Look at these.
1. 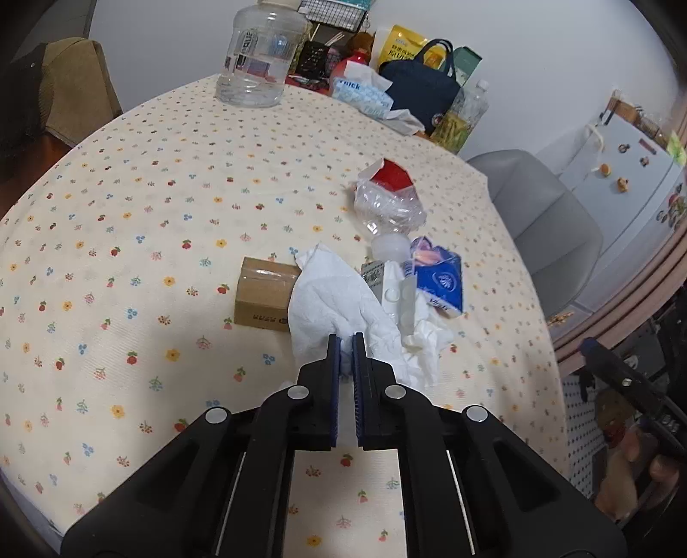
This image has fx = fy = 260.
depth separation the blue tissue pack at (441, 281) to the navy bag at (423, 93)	0.341 meters
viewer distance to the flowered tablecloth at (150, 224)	0.157 meters
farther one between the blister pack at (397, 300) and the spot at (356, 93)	The spot at (356, 93)
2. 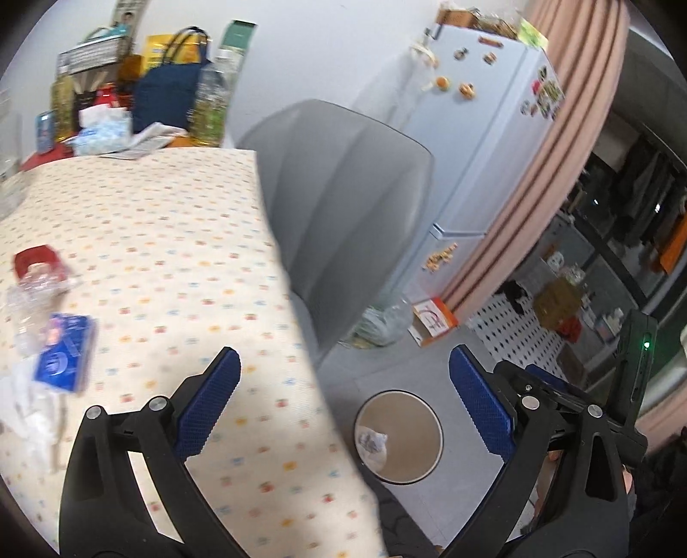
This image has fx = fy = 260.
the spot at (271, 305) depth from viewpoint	0.261 meters
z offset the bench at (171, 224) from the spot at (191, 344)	0.090 meters
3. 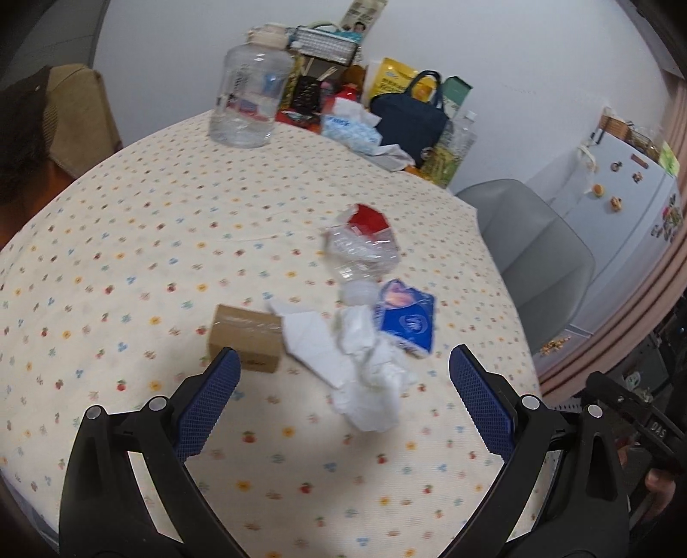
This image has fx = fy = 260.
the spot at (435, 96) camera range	0.647 meters
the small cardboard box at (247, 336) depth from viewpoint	0.149 meters
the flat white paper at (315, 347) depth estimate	0.176 meters
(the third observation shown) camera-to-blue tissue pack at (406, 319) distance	0.218 meters
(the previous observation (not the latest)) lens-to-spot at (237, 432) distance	0.160 meters
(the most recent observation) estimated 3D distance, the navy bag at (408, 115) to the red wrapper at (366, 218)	0.517 meters
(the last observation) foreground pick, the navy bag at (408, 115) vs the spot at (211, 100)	The navy bag at (408, 115)
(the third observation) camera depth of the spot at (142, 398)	0.113 meters
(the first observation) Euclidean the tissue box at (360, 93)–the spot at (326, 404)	0.599 meters
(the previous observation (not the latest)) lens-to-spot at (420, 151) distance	0.480 meters
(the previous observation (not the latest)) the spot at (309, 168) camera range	0.576 meters
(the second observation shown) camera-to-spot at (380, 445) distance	0.671 meters
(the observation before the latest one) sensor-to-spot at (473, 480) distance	0.798 meters
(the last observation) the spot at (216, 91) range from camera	0.796 meters
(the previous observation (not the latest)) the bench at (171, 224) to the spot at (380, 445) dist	0.772 meters
